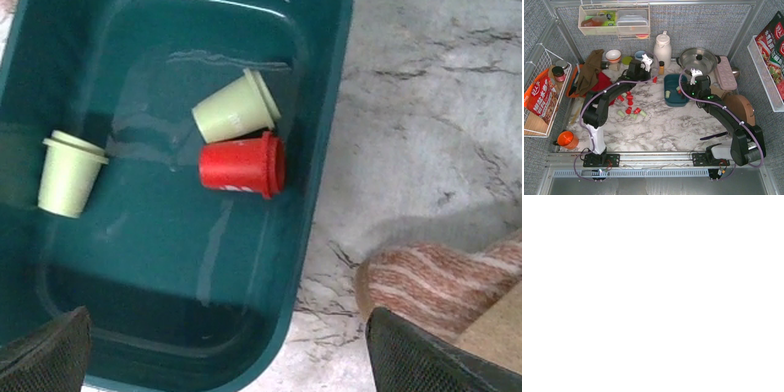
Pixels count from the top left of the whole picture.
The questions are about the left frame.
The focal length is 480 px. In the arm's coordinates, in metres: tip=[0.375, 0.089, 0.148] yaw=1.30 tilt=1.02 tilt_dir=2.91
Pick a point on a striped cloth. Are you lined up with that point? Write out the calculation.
Striped cloth: at (454, 282)
Going straight down, the gripper lands at: (240, 329)
Offset right in the image ≈ 0.113 m
Offset up in the image ≈ 0.023 m
Image right, in the arm's axes = (cos(yaw), sin(yaw)) = (cos(1.30), sin(1.30)) = (0.267, 0.964)
Image up, in the arm's axes = (-sin(yaw), cos(yaw)) = (-0.964, 0.267)
Move = offset right * image right + offset up * image up = 0.113 * (0.267, 0.964) + 0.023 * (-0.964, 0.267) = (0.008, 0.115) m
Goal = tip + move = (0.375, 0.089) + (0.008, 0.115) = (0.383, 0.204) m
Length of the move = sqrt(0.008^2 + 0.115^2) = 0.115 m
Lined up (within 0.02 m)? 0.115 >= 0.02, so no
